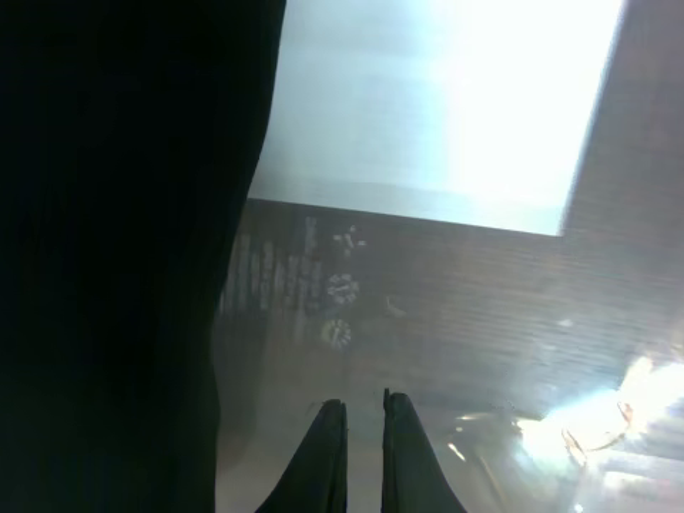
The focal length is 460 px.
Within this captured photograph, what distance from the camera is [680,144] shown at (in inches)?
4.83

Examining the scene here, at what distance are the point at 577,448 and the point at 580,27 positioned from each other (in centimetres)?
13.3

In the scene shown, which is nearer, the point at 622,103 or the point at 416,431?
the point at 416,431

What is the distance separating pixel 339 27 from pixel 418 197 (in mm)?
49

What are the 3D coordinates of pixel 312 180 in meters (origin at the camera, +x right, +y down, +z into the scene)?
(-0.008, -0.022, 0.132)

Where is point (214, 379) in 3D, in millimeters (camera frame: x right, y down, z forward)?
(-44, 42, 158)

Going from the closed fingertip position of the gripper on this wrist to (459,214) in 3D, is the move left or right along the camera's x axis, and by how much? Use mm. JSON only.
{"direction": "right", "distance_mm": 33}

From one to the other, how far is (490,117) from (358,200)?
42 mm

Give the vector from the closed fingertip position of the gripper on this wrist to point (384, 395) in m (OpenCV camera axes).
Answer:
(0.013, 0.012, 0.061)

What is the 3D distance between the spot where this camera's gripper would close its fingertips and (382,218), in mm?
61

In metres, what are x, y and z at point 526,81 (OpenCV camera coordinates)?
(0.048, -0.046, 0.119)

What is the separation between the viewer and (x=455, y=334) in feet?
0.48

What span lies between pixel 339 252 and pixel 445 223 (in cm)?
3.2

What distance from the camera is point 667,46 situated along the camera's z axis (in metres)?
0.12

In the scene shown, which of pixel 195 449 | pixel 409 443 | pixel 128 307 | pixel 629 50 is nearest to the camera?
pixel 409 443

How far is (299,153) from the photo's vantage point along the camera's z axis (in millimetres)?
129

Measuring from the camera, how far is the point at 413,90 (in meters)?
0.12

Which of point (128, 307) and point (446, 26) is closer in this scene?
point (446, 26)

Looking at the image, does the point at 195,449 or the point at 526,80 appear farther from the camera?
the point at 195,449

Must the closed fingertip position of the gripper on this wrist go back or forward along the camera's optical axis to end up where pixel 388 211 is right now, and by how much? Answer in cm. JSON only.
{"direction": "forward", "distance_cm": 3.9}

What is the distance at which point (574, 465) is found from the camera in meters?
0.16

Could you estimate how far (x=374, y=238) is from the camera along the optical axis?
0.14m

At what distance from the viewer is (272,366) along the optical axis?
155 millimetres

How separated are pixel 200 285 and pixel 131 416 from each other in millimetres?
50

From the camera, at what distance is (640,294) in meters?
0.14

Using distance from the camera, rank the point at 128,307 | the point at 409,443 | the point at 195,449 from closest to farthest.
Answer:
the point at 409,443
the point at 128,307
the point at 195,449

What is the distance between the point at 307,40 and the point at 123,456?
14.0 centimetres
